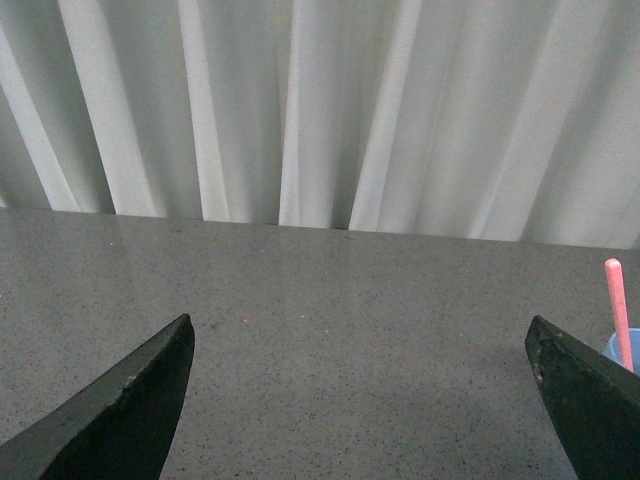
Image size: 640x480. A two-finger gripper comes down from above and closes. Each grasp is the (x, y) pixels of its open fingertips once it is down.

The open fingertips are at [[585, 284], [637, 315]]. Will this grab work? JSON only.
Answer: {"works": true}

